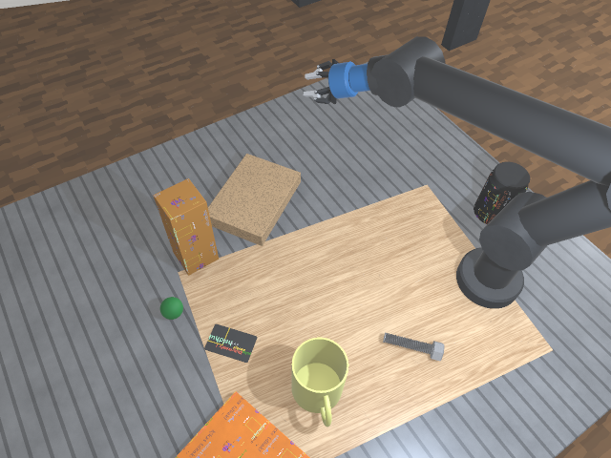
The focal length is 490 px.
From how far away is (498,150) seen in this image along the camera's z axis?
215.9 centimetres

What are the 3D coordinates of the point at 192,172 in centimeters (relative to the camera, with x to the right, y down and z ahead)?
(-26.6, -13.4, 116.0)

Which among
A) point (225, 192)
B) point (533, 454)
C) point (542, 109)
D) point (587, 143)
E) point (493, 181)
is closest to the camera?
point (587, 143)

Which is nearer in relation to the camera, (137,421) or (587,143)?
(587,143)

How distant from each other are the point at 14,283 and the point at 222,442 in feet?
1.75

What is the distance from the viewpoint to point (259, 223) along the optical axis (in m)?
1.03

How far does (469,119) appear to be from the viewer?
0.83 m

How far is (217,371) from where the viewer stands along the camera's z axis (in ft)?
2.91

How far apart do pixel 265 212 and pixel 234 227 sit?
75 mm

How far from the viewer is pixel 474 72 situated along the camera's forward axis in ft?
8.09

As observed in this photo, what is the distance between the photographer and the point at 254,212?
1.05m

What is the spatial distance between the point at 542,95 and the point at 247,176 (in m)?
1.87

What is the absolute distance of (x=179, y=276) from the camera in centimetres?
99.8

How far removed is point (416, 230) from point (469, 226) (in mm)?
120

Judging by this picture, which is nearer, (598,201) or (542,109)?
(598,201)

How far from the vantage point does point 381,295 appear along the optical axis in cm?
98.7

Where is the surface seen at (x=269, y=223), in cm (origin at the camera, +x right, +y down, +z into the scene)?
(-7.5, -1.1, 103.7)

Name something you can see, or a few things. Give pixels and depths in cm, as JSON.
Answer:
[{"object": "box", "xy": [187, 225], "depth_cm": 88.2}, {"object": "mug", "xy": [319, 374], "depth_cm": 88.6}, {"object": "card", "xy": [231, 343], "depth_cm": 91.9}, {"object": "jar", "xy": [500, 190], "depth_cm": 100.4}]
